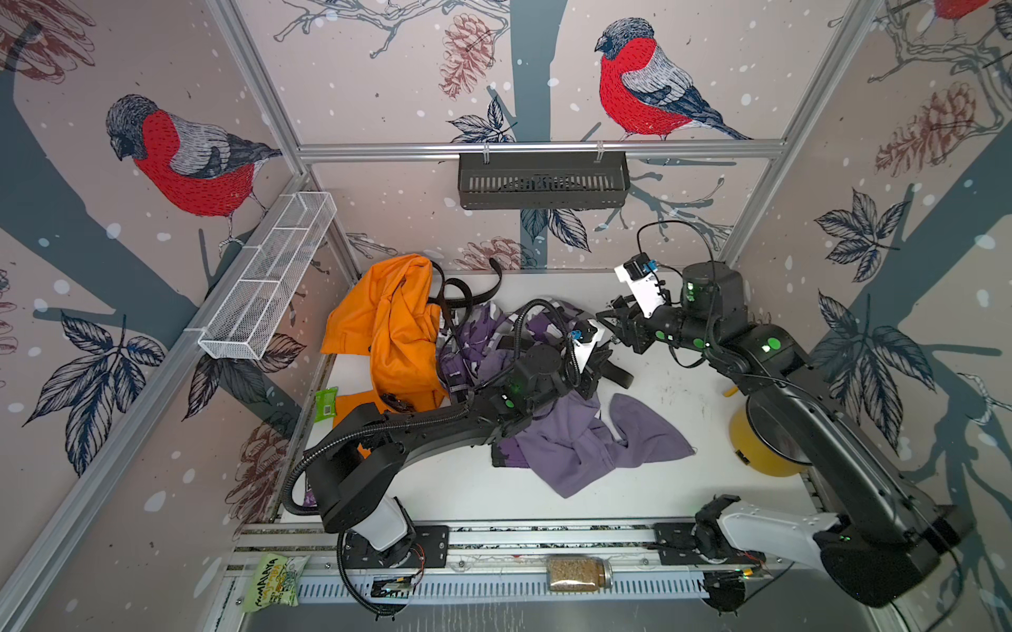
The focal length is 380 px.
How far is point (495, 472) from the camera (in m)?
0.841
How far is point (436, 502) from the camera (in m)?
0.810
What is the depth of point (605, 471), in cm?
82.5
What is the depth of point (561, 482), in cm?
80.0
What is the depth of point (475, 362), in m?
0.934
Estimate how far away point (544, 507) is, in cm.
80.5
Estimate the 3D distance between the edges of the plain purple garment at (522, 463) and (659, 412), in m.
0.349
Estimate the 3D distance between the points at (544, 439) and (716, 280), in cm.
52.9
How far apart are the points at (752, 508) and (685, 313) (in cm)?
36.1
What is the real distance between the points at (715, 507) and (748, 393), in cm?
31.8
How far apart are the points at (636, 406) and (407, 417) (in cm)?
61.5
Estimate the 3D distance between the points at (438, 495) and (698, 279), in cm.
68.1
